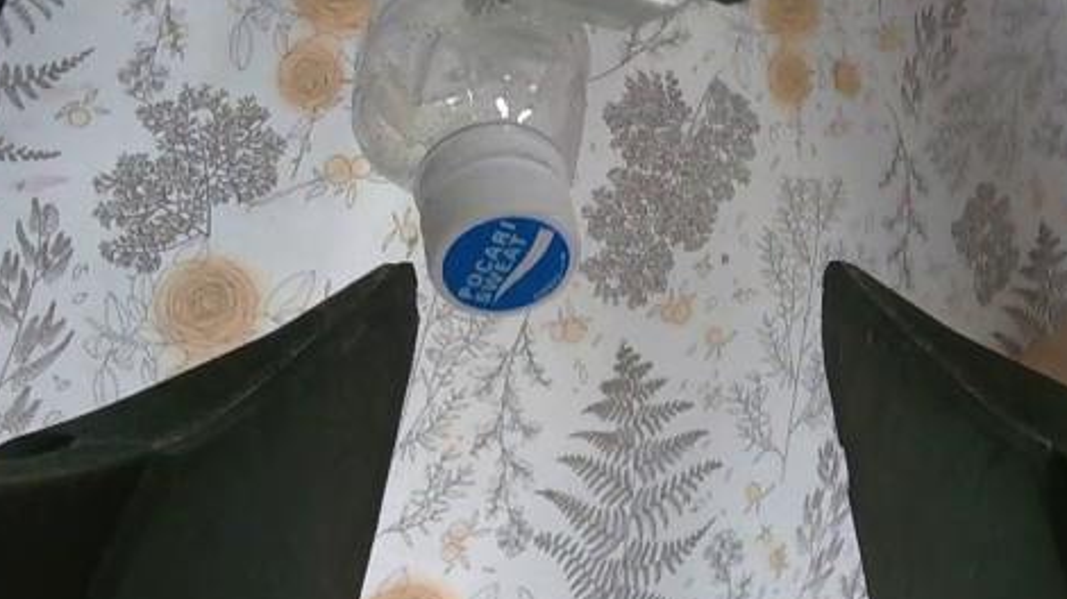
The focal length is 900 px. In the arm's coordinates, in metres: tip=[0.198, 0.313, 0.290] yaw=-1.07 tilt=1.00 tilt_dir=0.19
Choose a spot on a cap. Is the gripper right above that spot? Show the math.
Cap: pixel (491, 189)
Spot straight below the gripper: (564, 277)
Gap right in the picture ~ -0.015 m
Gap up in the picture ~ 0.017 m
Picture right, in the arm's axes = (cos(yaw), sin(yaw)) = (cos(-1.07), sin(-1.07)) = (0.480, -0.877)
Picture up, in the arm's axes = (-sin(yaw), cos(yaw)) = (0.877, 0.480)
Move = gap right * picture right + gap up * picture up = -0.015 * (0.480, -0.877) + 0.017 * (0.877, 0.480) = (0.008, 0.021) m
New position = tip + move = (0.198, 0.313) + (0.008, 0.021) = (0.206, 0.334) m
Distance to move = sqrt(0.008**2 + 0.021**2) = 0.022 m
Lined up (within 0.02 m)? 0.022 >= 0.02, so no
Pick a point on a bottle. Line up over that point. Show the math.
Bottle: pixel (471, 76)
Spot straight below the gripper: (564, 277)
Gap right in the picture ~ -0.013 m
Gap up in the picture ~ 0.041 m
Picture right, in the arm's axes = (cos(yaw), sin(yaw)) = (cos(-1.07), sin(-1.07)) = (0.480, -0.877)
Picture up, in the arm's axes = (-sin(yaw), cos(yaw)) = (0.877, 0.480)
Move = gap right * picture right + gap up * picture up = -0.013 * (0.480, -0.877) + 0.041 * (0.877, 0.480) = (0.030, 0.031) m
New position = tip + move = (0.198, 0.313) + (0.030, 0.031) = (0.228, 0.344) m
Distance to move = sqrt(0.030**2 + 0.031**2) = 0.043 m
Lined up before the move (within 0.02 m)? 0.043 >= 0.02, so no
